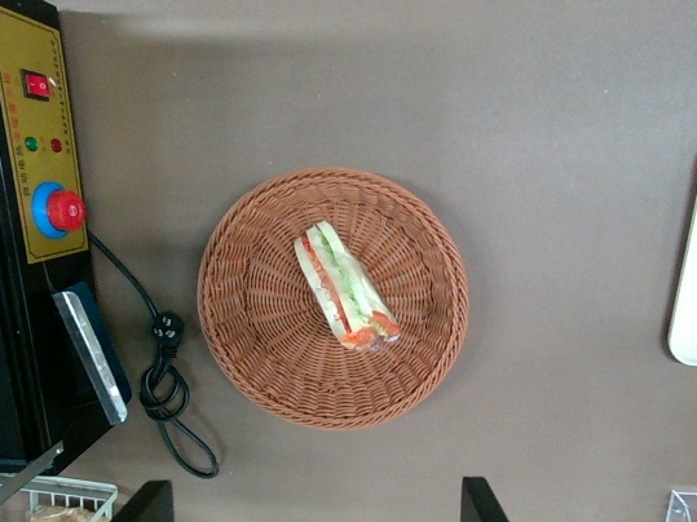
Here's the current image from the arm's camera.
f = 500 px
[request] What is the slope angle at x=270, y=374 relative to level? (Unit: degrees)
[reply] 51 degrees
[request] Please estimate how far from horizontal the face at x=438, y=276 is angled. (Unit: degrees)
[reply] 56 degrees
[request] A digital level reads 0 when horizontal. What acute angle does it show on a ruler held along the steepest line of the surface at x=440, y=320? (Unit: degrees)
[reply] 49 degrees
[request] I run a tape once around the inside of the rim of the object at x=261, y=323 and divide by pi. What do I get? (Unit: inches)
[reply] 10.7 in
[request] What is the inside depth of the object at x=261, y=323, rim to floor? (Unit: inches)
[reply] 1.7 in
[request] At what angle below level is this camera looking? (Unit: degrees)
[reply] 78 degrees
